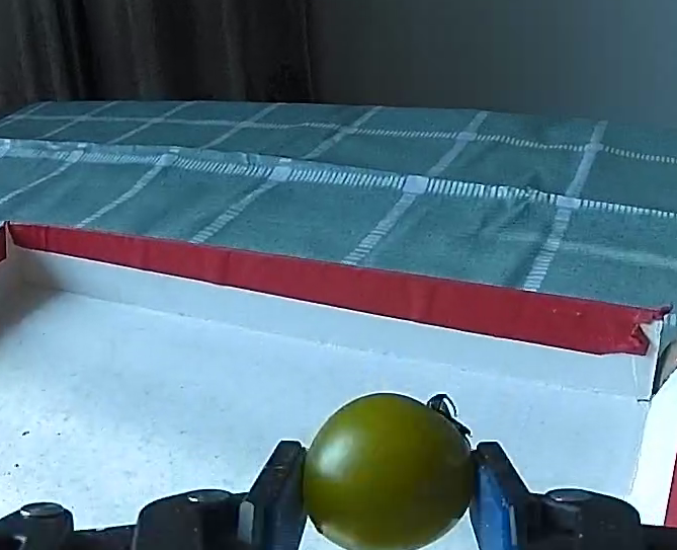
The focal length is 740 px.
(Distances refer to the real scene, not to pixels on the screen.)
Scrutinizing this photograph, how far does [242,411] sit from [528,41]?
0.96 metres

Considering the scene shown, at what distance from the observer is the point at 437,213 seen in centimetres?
40.6

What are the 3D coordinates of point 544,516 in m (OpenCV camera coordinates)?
(0.027, 0.032, 0.095)

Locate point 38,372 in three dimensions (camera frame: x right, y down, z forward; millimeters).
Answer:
(-126, 40, 299)

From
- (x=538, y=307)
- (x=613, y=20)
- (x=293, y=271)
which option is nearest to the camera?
(x=538, y=307)

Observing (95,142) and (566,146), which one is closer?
(566,146)

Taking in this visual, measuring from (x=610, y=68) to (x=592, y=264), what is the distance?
30.78 inches

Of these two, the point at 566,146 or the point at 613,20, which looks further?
the point at 613,20

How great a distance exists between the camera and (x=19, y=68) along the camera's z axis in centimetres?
90.2

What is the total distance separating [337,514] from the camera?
0.12 metres

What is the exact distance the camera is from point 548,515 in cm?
9.5

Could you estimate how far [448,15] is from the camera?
1145 mm

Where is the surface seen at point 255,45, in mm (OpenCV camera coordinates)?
(-148, -401, 1284)

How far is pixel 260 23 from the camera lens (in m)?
1.28

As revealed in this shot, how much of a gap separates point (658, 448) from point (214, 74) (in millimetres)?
1118

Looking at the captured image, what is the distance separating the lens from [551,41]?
3.462ft

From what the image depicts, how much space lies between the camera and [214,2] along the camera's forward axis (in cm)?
117.7

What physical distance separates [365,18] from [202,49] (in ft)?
0.92

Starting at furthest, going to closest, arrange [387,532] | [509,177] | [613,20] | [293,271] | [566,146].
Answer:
[613,20]
[566,146]
[509,177]
[293,271]
[387,532]

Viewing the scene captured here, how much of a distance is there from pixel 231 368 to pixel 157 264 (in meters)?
0.07

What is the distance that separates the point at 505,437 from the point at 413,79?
107.1 cm

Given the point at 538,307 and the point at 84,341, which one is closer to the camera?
the point at 538,307

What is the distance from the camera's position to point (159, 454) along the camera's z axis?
9.92 inches
